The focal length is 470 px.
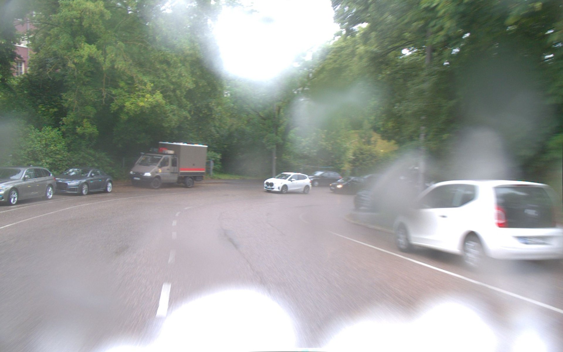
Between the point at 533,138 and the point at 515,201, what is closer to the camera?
the point at 515,201

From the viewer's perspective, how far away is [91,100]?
29325 mm

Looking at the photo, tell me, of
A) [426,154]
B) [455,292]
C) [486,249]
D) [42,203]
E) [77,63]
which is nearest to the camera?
[455,292]

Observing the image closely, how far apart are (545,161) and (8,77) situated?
2833cm

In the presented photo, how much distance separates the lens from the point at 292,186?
124ft

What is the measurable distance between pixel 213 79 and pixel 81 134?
11.4m

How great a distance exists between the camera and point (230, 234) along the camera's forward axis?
39.0ft

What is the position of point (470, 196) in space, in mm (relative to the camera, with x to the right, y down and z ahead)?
(3157, 387, 8105)

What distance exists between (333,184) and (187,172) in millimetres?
14097

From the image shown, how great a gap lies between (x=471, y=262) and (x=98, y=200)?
17.8 meters

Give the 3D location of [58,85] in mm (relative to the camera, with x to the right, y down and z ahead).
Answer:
(-17769, -6514, 36959)

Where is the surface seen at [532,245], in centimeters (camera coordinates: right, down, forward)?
(388, 109, 745)

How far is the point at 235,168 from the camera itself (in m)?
51.4

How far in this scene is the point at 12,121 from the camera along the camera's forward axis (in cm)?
2908

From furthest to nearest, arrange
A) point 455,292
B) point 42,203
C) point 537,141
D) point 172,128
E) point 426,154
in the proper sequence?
point 172,128 → point 42,203 → point 426,154 → point 537,141 → point 455,292

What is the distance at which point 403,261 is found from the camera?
844cm

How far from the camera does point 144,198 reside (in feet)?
79.2

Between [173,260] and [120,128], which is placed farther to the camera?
[120,128]

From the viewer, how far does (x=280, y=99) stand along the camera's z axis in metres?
42.4

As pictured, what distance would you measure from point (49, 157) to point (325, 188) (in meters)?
23.4

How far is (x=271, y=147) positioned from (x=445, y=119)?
2630 cm

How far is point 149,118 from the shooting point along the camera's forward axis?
125 ft

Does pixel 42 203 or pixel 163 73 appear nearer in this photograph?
pixel 42 203
